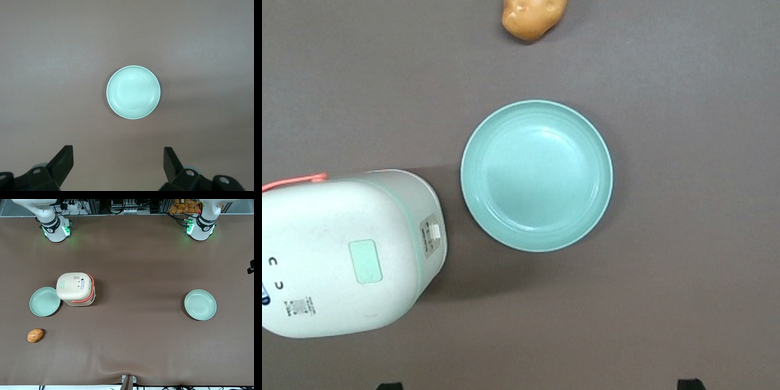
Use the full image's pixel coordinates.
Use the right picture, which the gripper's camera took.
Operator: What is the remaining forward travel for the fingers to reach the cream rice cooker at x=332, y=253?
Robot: Around 30.1 cm forward.
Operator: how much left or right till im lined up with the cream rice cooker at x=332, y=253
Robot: Roughly 23.4 cm to the left.
